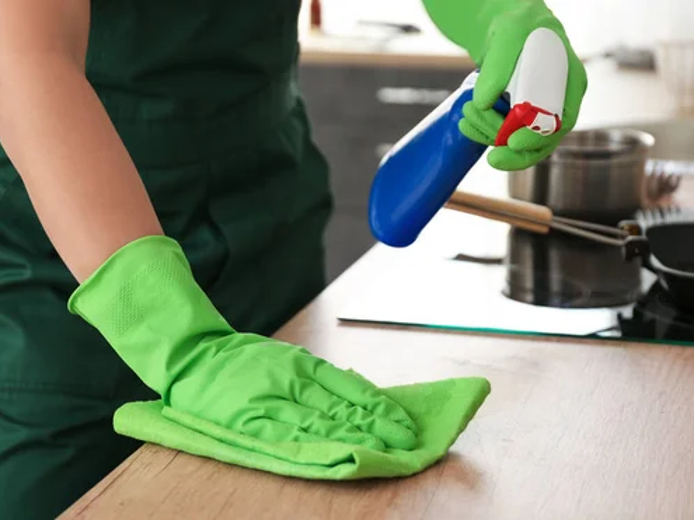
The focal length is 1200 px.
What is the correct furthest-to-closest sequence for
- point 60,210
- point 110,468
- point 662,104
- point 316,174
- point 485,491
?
point 662,104 > point 316,174 > point 110,468 > point 60,210 > point 485,491

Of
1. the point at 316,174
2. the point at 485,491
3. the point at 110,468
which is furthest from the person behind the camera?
the point at 316,174

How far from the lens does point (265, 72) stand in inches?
57.4

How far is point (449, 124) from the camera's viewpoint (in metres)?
1.08

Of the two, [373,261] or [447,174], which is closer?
[447,174]

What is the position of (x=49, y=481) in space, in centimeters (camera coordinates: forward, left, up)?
(126, 31, -23)

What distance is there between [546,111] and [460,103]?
10 centimetres

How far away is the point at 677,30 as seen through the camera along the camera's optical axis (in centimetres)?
304

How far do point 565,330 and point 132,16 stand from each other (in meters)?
0.57

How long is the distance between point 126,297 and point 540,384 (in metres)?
0.35

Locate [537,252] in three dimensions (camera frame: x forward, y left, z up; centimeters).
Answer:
(139, -22, 1)

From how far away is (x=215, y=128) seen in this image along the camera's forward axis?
1.39 metres

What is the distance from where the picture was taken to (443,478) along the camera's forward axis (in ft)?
2.75

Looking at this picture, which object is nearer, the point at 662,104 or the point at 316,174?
the point at 316,174

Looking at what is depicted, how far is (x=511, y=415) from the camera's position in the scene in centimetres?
95

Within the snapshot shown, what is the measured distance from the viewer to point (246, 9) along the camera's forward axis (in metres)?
1.40

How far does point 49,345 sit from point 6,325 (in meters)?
0.05

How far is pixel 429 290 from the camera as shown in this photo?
1.28 metres

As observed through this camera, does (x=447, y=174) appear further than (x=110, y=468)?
No

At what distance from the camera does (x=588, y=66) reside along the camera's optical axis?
307cm

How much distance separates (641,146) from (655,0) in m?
1.98

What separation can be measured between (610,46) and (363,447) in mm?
2682

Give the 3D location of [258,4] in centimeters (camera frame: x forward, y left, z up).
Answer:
(142, 10, 30)
